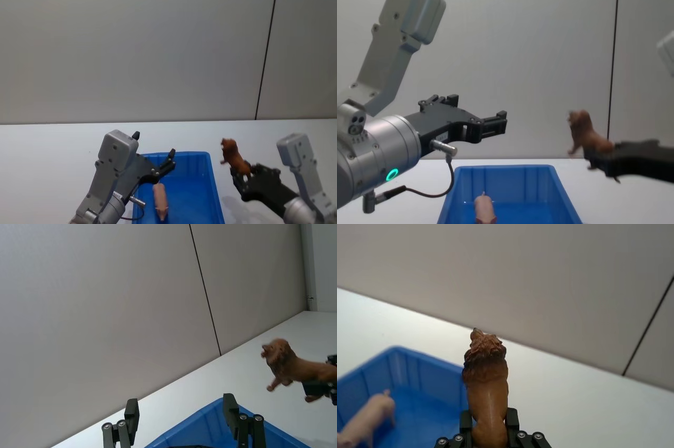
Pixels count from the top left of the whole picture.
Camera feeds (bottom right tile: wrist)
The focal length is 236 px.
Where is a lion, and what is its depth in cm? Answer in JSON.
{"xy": [484, 387], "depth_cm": 16.3}
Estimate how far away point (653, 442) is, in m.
0.340
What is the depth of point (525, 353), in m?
0.517
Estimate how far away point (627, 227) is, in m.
0.366
